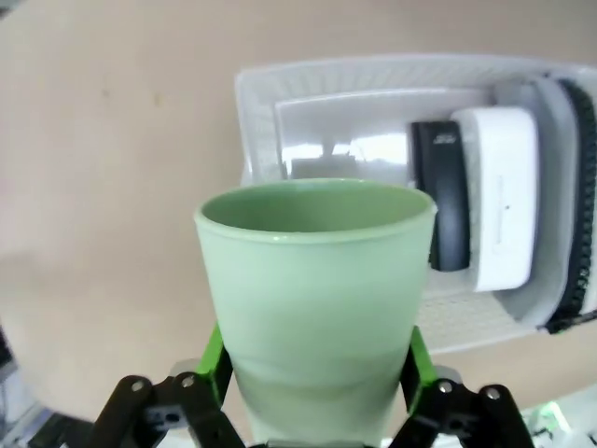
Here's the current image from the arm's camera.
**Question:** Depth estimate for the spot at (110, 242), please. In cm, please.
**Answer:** I'd estimate 31.1 centimeters.

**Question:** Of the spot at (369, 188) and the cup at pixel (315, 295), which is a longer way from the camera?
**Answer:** Farther: the spot at (369, 188)

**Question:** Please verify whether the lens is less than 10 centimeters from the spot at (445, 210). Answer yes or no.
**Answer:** No

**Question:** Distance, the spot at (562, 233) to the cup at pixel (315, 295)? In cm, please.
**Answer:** Straight line: 20.1 centimeters.

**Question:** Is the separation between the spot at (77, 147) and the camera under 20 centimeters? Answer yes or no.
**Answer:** No

